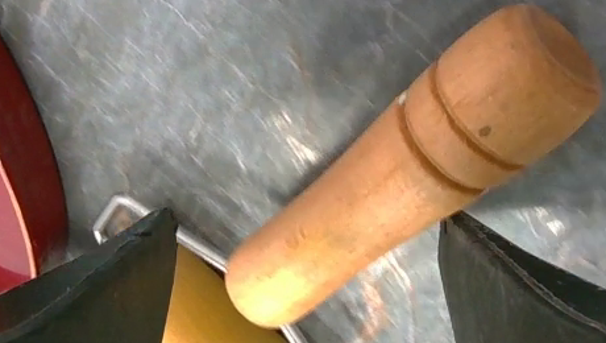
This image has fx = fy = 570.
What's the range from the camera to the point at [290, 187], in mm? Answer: 181 mm.
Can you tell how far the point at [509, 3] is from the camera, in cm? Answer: 11.9 cm.
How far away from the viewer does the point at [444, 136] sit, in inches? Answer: 4.6 in.
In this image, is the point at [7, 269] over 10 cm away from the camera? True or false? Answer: True.
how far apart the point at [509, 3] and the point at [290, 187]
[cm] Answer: 8.9 cm.
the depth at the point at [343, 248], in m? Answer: 0.145 m.
